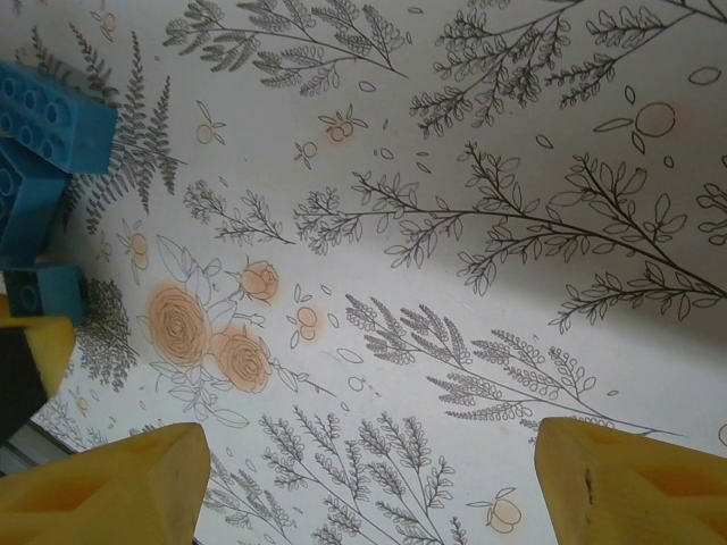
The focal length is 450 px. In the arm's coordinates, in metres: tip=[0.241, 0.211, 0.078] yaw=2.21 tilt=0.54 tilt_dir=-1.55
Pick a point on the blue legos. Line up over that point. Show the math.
Blue legos: at (51, 114)
Where the gripper would land: (455, 351)
Offset right in the picture ≈ -0.173 m
Offset up in the picture ≈ 0.094 m
Picture right, in the arm's axes = (cos(yaw), sin(yaw)) = (cos(2.21), sin(2.21)) = (-0.597, 0.803)
Picture up, in the arm's axes = (-sin(yaw), cos(yaw)) = (-0.803, -0.597)
Move = offset right * picture right + offset up * picture up = -0.173 * (-0.597, 0.803) + 0.094 * (-0.803, -0.597) = (0.028, -0.195) m
Goal = tip + move = (0.241, 0.211) + (0.028, -0.195) = (0.269, 0.016) m
Distance to move = sqrt(0.028^2 + (-0.195)^2) = 0.197 m
Lined up already (within 0.02 m)? 0.197 >= 0.02, so no
